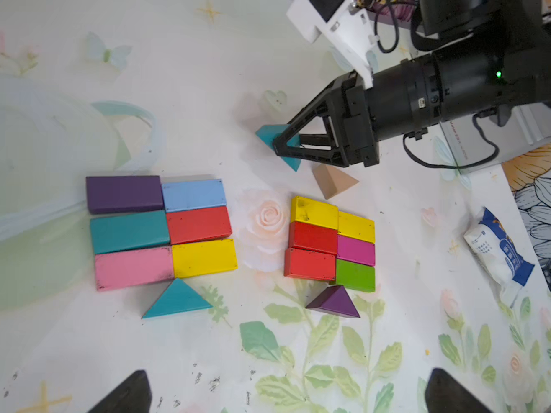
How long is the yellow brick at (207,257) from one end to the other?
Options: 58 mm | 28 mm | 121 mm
58 mm
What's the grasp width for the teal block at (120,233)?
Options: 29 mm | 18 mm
29 mm
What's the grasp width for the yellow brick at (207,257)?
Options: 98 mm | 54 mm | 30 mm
30 mm
